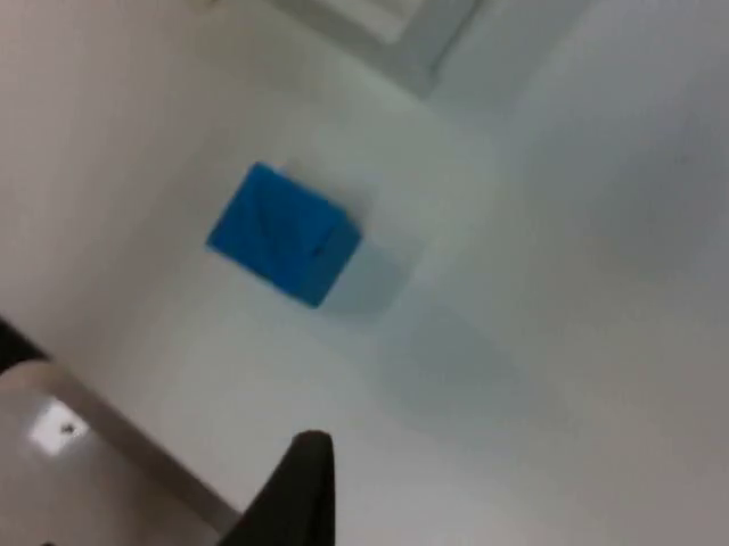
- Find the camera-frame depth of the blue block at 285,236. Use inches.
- 12 inches
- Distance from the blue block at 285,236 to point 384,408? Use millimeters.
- 99 millimeters
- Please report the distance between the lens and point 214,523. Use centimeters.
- 35 centimeters
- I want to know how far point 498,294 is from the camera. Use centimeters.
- 34 centimeters
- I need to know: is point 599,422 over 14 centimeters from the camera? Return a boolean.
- true
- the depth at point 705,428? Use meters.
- 0.32 meters
